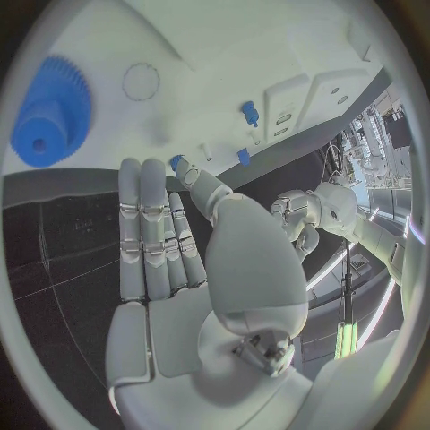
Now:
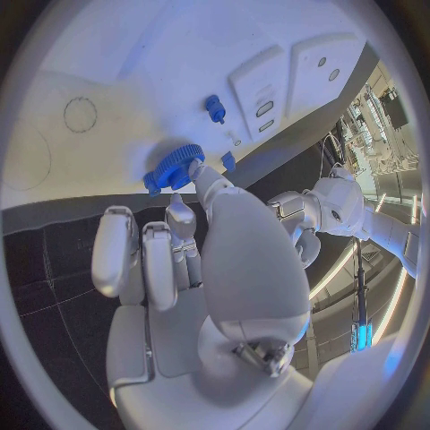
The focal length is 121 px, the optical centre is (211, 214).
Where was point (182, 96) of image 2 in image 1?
[229, 97]
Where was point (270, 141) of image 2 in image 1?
[279, 143]
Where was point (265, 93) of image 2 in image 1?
[287, 108]
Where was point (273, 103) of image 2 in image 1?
[291, 116]
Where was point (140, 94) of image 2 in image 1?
[200, 86]
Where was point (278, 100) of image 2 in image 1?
[294, 114]
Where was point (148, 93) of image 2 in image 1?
[206, 87]
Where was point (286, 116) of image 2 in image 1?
[297, 126]
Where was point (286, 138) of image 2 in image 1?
[292, 143]
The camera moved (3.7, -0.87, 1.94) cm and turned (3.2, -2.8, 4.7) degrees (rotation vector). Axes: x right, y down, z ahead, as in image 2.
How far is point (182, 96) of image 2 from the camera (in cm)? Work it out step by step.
Match in image 1: (229, 97)
Lens distortion: too large to triangulate
Depth by eye ~ 7.6 cm
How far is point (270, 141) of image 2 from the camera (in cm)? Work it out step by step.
Match in image 1: (279, 143)
Lens distortion: too large to triangulate
Depth by eye ~ 22.7 cm
